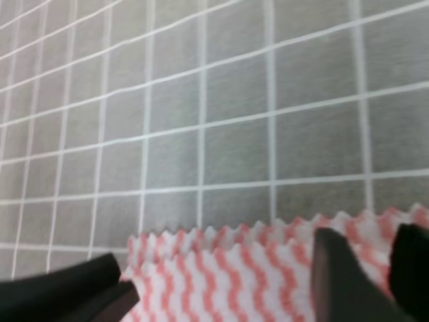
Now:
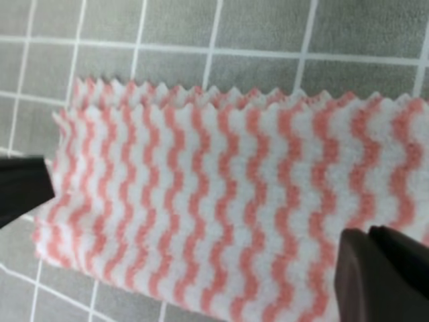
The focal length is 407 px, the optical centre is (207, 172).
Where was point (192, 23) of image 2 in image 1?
[249, 161]
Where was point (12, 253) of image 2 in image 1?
out of view
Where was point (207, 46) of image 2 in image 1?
[268, 179]
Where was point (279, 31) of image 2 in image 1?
[337, 157]
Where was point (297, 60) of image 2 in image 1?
[363, 180]
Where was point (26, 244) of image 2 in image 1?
out of view
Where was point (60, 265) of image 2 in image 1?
out of view
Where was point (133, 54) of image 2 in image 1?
[197, 195]
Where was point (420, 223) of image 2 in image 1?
out of view
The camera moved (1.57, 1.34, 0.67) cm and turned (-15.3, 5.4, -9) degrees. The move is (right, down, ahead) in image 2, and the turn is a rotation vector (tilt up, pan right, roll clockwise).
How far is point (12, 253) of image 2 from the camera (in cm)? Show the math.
In image 1: out of view, so can't triangulate
Estimated depth: about 27.6 cm
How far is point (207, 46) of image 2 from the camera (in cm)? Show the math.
In image 1: (268, 179)
Lens distortion: small
Without the rotation = (268, 179) rotated by (15.3, -5.4, 9) degrees = (237, 76)
Shift in x = 237 - 207 = 30 px
Pixels from centre = 237 - 207 = 30 px
Depth = (focal length * move right - pixels from centre * move ahead) / shift = (407 * 1.57 - 30 * 0.67) / 30 = (638.99 - 20.1) / 30 = 618.89 / 30 = 20.6 cm
